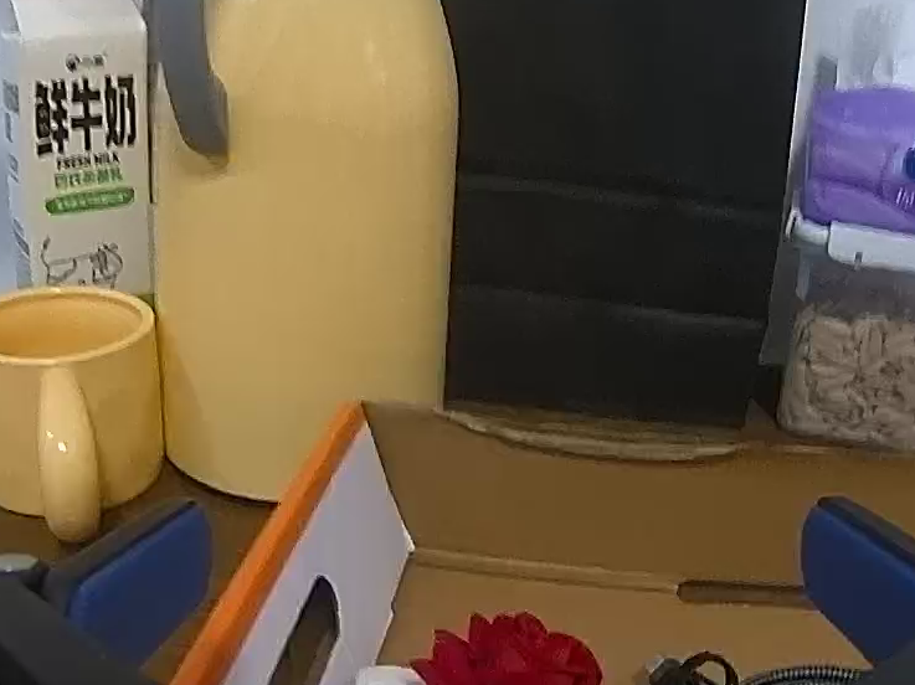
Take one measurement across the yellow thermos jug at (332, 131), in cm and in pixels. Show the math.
Physical size ~ 13.1 cm
Edge pixels: (154, 136), (456, 129)
Size in the image = sqrt((456 - 154)**2 + (136 - 129)**2) = 302 px
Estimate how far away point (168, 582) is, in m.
0.123
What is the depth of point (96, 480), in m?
0.324
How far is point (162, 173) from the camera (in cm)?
37.8
